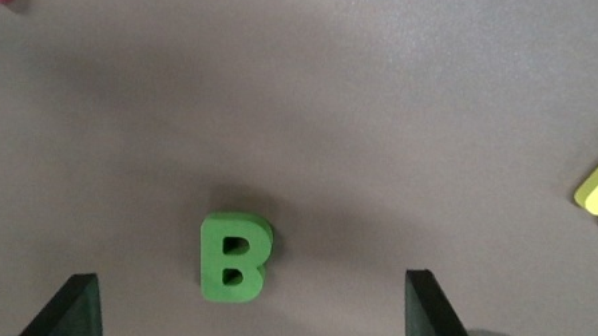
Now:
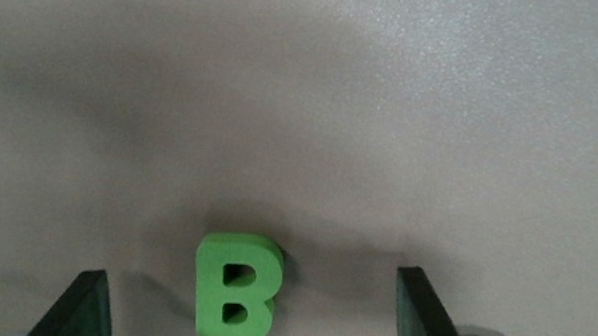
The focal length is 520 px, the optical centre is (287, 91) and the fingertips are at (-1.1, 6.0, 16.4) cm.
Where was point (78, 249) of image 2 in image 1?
[102, 222]
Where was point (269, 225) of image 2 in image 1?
[264, 198]
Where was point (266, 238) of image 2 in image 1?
[258, 216]
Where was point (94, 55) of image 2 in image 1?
[116, 64]
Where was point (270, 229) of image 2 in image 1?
[265, 202]
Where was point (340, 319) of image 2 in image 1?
[320, 279]
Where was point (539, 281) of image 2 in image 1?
[484, 251]
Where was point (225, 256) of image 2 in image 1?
[224, 230]
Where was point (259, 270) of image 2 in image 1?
[252, 242]
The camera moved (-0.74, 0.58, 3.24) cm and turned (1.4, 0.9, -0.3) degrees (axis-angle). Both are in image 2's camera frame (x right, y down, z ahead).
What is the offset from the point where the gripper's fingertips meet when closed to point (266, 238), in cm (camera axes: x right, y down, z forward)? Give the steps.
Same point in image 1: (258, 216)
Lens distortion: small
Corrected for the turn = (258, 216) rotated by (-1.4, -0.9, 0.3) degrees = (249, 229)
Shift in x = 249 - 266 = -17 px
Pixels from centre = 249 - 287 = -38 px
Depth = (focal length * move right - pixels from centre * move ahead) / shift = (520 * (-0.74) - (-38) * 3.24) / (-17) = (-384.8 - (-123.12)) / (-17) = -261.68 / (-17) = 15.4 cm
Right of the camera = (x - centre x) * depth / focal length = (266 - 287) * 15.4 / 520 = -0.6 cm
Down from the camera = (y - centre y) * depth / focal length = (238 - 91) * 15.4 / 520 = 4.4 cm
From the fingertips = (right, down, depth) - fingertips = (-0.6, 4.4, 15.4) - (-1.1, 6.0, 16.4) = (0.5, -1.6, -1.0) cm
Between the fingers? maybe
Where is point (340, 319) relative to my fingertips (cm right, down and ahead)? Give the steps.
Same point in image 1: (320, 279)
Lens distortion: small
Corrected for the turn = (320, 279) rotated by (-1.4, -0.9, 0.3) degrees = (311, 293)
Shift in x = 311 - 340 = -29 px
Pixels from centre = 311 - 287 = 24 px
Depth = (focal length * move right - pixels from centre * move ahead) / shift = (520 * (-0.74) - 24 * 3.24) / (-29) = (-384.8 - 77.76) / (-29) = -462.56 / (-29) = 16.0 cm
Right of the camera = (x - centre x) * depth / focal length = (340 - 287) * 16.0 / 520 = 1.6 cm
Down from the camera = (y - centre y) * depth / focal length = (319 - 91) * 16.0 / 520 = 7.0 cm
From the fingertips = (right, down, depth) - fingertips = (1.6, 7.0, 16.0) - (-1.1, 6.0, 16.4) = (2.7, 1.0, -0.4) cm
Between the fingers? maybe
